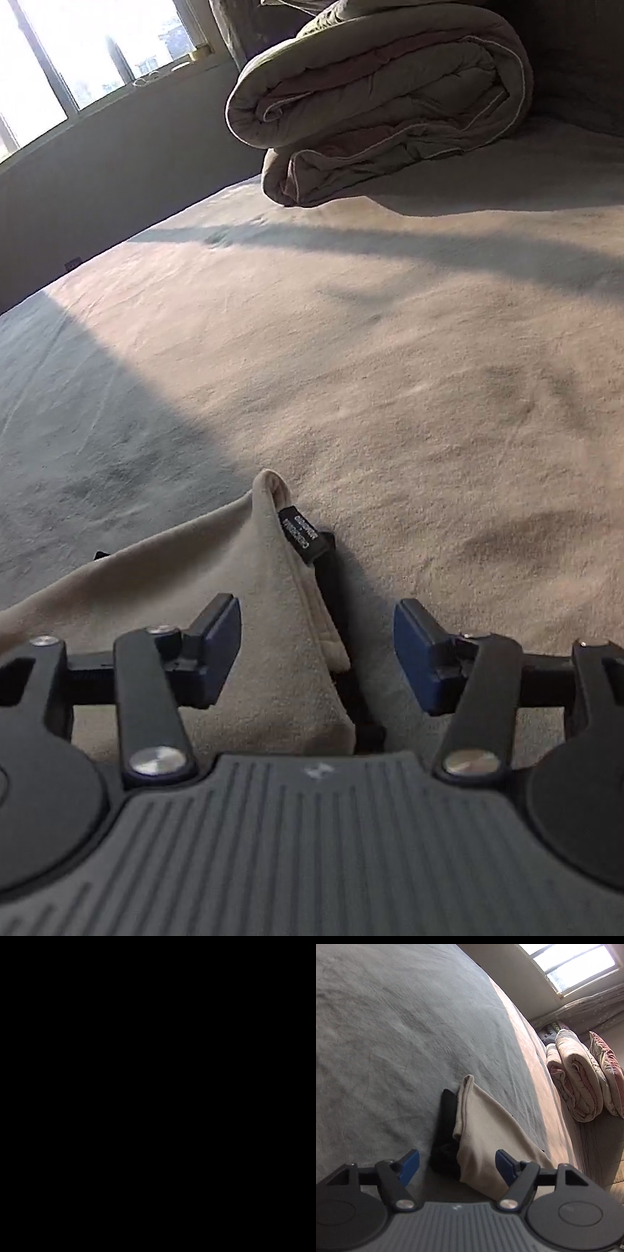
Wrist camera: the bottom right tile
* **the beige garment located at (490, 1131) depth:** 24 centimeters
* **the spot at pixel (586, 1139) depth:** 98 centimeters
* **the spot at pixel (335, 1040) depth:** 14 centimeters
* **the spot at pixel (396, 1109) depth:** 17 centimeters
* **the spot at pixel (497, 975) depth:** 188 centimeters
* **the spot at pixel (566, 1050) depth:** 94 centimeters
